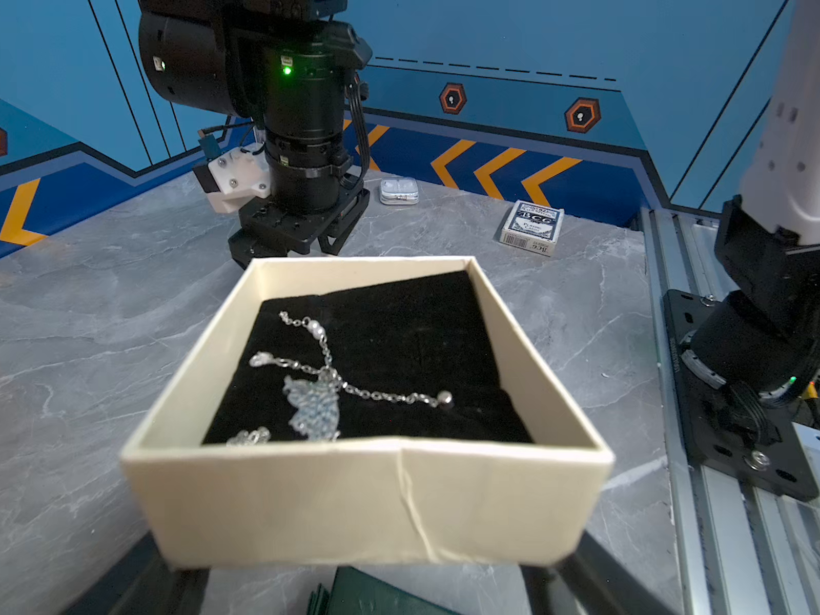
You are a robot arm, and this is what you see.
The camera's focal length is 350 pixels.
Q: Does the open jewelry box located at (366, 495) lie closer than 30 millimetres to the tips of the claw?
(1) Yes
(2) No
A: 2
